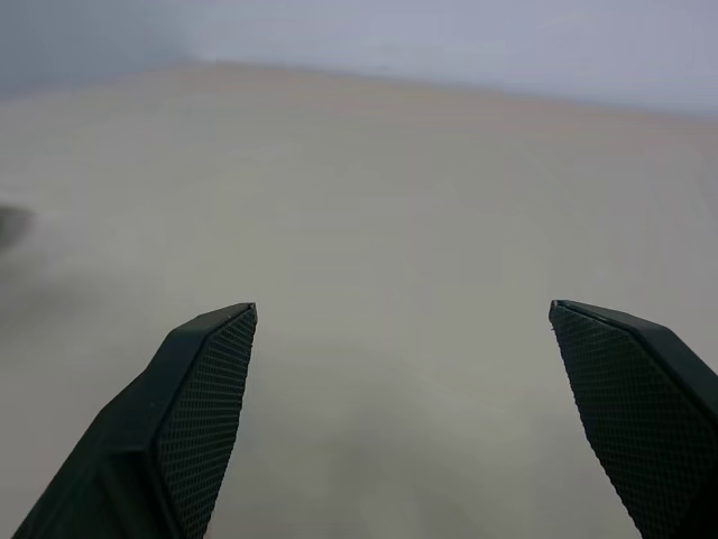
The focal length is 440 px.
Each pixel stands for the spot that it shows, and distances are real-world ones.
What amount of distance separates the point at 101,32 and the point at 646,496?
109.7cm

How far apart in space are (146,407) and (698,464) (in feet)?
0.254

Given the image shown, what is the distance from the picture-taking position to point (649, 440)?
7.0cm

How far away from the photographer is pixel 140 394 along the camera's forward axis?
6.4 cm

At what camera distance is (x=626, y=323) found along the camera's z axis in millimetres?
77

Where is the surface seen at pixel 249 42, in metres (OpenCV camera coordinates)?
(-0.198, -0.431, 0.838)

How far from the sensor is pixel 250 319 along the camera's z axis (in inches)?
4.03

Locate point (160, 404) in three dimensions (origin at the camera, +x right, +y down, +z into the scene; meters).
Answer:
(-0.027, 0.019, 0.063)

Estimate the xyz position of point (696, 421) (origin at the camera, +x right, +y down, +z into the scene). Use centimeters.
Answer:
(4.8, 2.1, 6.1)

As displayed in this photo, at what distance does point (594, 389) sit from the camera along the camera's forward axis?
86 mm

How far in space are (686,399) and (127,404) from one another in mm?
79

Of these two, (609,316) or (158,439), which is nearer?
(158,439)

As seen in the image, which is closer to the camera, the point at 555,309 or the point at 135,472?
the point at 135,472

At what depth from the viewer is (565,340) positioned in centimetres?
9.6

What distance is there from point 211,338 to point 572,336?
73mm

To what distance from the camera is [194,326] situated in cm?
8.2

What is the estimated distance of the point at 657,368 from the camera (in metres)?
0.068

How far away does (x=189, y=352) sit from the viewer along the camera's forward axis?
72 millimetres

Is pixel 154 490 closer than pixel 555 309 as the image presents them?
Yes

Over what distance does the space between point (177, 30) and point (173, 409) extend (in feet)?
3.289
